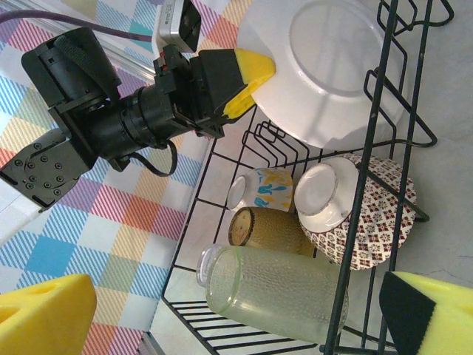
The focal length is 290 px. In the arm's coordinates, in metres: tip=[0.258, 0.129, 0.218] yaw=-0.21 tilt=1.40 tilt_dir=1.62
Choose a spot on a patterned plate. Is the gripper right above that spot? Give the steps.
Patterned plate: pixel (373, 243)
Spot straight below the gripper: right of the picture
Offset right in the picture ~ -0.033 m
Offset up in the picture ~ 0.092 m
Picture right, in the arm's axes = (cos(yaw), sin(yaw)) = (cos(-0.21), sin(-0.21)) = (0.978, -0.208)
Picture up, in the arm's axes = (-sin(yaw), cos(yaw)) = (0.208, 0.978)
Move = offset right * picture right + offset up * picture up = -0.033 * (0.978, -0.208) + 0.092 * (0.208, 0.978) = (-0.013, 0.097) m
New position = tip + move = (0.258, 0.129) + (-0.013, 0.097) = (0.245, 0.226) m
Length of the move = sqrt((-0.013)**2 + 0.097**2) = 0.098 m
Lined up (within 0.02 m)? 0.098 >= 0.02, so no
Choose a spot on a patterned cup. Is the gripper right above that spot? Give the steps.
Patterned cup: pixel (264, 186)
Spot straight below the gripper: right of the picture
Offset right in the picture ~ -0.138 m
Offset up in the picture ~ 0.233 m
Picture right, in the arm's axes = (cos(yaw), sin(yaw)) = (cos(-0.21), sin(-0.21)) = (0.978, -0.208)
Picture up, in the arm's axes = (-sin(yaw), cos(yaw)) = (0.208, 0.978)
Move = offset right * picture right + offset up * picture up = -0.138 * (0.978, -0.208) + 0.233 * (0.208, 0.978) = (-0.086, 0.257) m
New position = tip + move = (0.258, 0.129) + (-0.086, 0.257) = (0.172, 0.386) m
Length of the move = sqrt((-0.086)**2 + 0.257**2) = 0.271 m
Lined up (within 0.02 m)? 0.271 >= 0.02, so no
